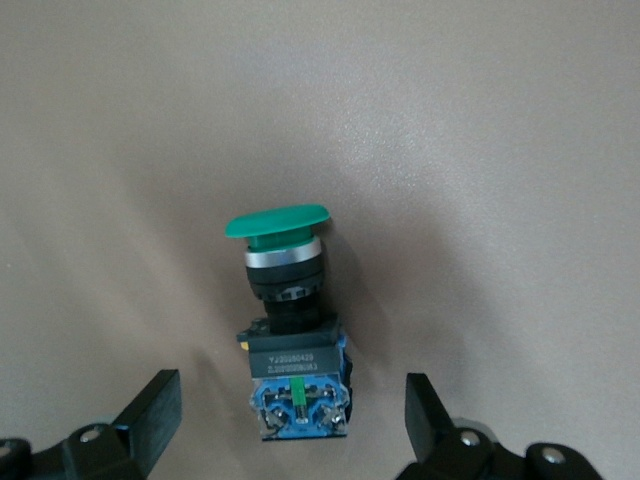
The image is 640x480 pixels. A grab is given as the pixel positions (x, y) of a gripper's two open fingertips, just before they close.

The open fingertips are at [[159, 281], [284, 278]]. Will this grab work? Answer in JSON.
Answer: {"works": false, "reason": "finger_hits_object"}

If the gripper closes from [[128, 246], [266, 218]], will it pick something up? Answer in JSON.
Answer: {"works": false, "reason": "finger_hits_object"}

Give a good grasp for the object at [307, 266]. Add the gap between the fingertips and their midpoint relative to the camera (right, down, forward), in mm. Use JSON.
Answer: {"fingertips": [[222, 322], [368, 306]], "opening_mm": 61, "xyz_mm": [-12, 29, 157]}

